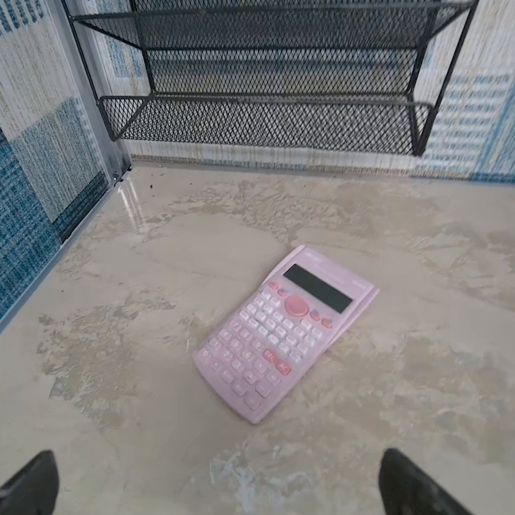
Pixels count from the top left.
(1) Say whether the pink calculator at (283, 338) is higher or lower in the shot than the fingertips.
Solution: higher
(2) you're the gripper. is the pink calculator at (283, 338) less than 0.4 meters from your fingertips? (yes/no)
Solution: yes
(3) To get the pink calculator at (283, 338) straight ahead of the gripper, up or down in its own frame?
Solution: down
